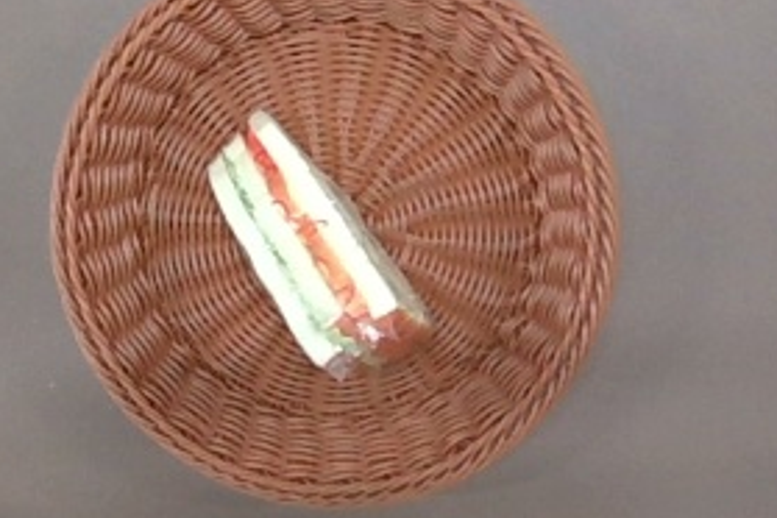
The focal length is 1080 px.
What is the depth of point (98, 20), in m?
0.586
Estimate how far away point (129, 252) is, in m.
0.596
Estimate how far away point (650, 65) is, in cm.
58.5
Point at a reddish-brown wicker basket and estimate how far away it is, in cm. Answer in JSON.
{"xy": [419, 84], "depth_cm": 57.6}
